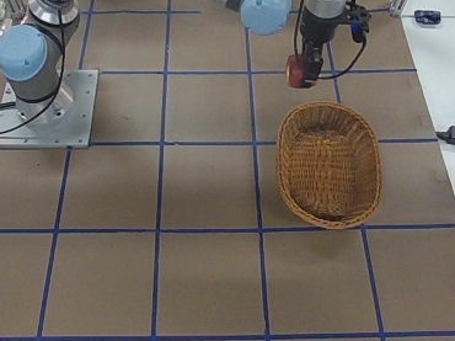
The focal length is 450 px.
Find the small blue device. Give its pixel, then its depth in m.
(421, 16), 1.494 m
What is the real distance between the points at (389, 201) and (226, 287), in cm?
44.5
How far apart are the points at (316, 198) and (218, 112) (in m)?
0.35
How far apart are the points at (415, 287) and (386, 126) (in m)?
0.43
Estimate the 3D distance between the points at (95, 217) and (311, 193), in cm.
52.2
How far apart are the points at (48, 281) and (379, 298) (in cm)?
72.5
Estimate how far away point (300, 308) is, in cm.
97.5
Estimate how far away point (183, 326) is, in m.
0.96
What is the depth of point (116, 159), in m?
1.16
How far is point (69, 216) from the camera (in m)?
1.08
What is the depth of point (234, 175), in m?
1.14
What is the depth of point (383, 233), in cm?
105.7
